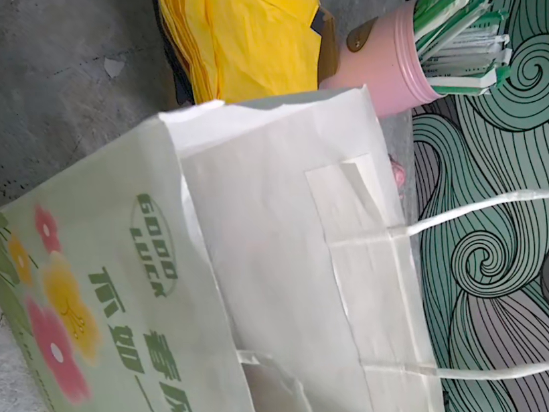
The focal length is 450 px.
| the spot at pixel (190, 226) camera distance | 13.8 centimeters |
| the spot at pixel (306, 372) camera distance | 29.3 centimeters |
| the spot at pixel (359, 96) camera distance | 20.8 centimeters |
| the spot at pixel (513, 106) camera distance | 78.6 centimeters |
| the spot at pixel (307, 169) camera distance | 24.7 centimeters |
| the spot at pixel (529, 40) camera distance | 78.1 centimeters |
